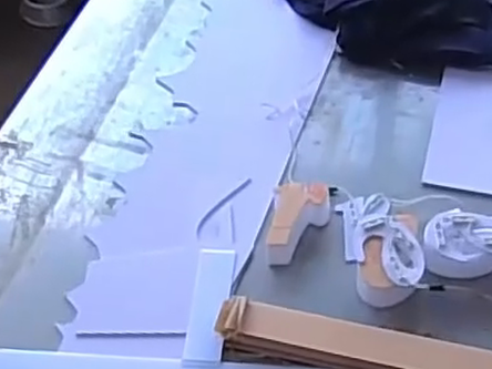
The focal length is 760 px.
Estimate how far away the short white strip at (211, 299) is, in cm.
80.3
